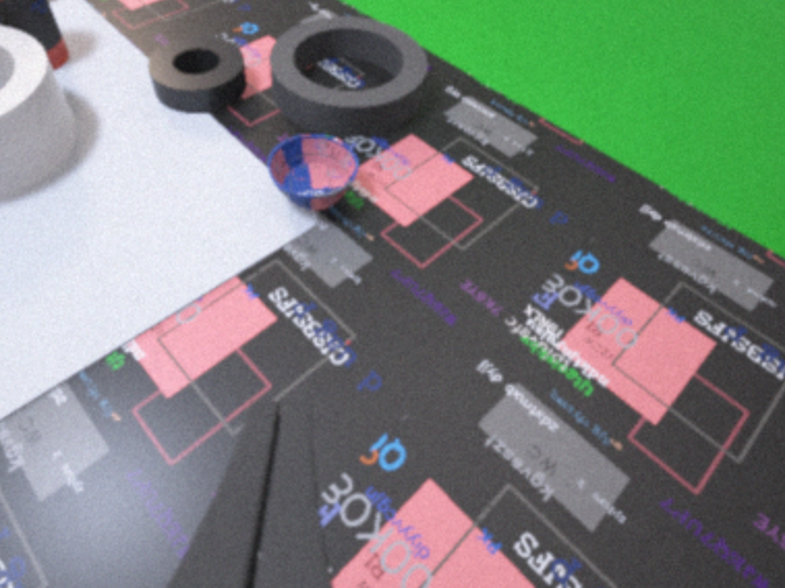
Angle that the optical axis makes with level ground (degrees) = 56
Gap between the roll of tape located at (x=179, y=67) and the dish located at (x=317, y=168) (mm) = 72
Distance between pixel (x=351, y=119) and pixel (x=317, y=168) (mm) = 44
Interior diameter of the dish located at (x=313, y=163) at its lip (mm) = 49
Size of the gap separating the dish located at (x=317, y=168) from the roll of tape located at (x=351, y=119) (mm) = 28
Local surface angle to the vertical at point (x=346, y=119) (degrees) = 0
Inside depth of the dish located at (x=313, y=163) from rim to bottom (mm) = 16
